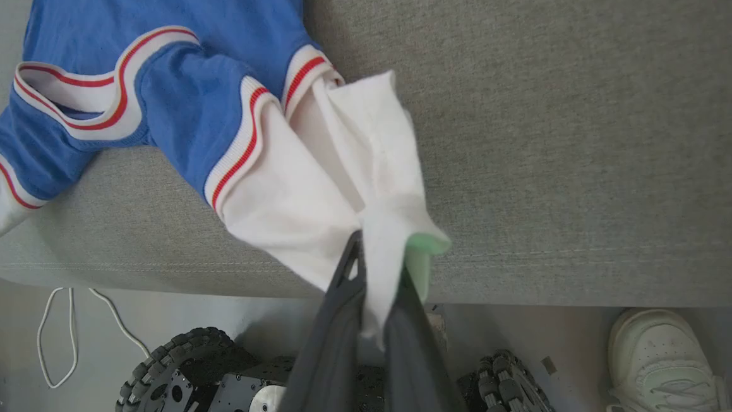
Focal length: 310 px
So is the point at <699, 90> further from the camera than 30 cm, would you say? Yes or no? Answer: No.
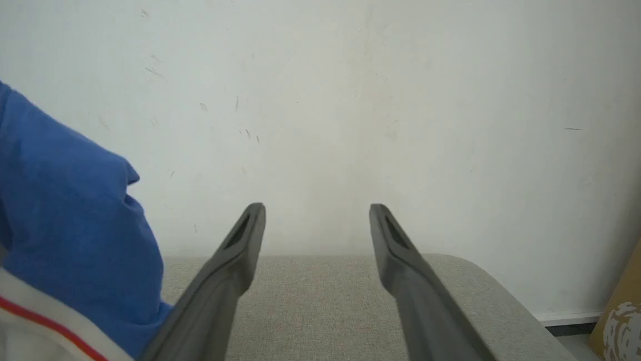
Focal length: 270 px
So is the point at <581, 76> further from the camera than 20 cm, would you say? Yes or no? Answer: Yes.
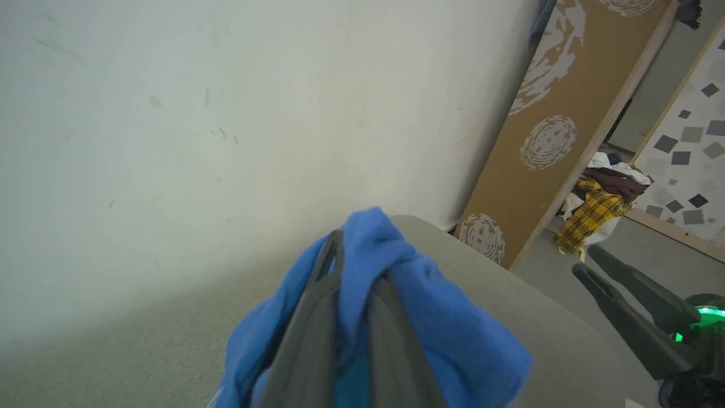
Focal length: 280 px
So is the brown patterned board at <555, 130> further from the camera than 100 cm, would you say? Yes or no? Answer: No.
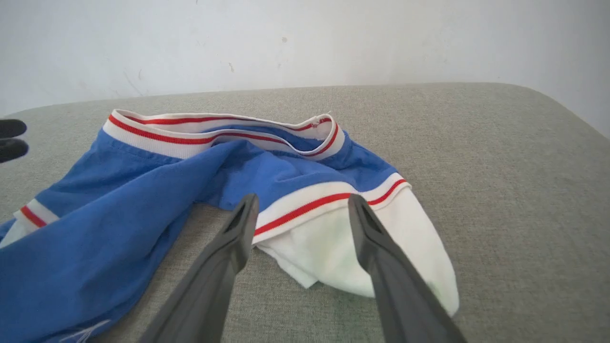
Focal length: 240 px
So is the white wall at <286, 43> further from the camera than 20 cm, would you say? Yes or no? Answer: Yes.
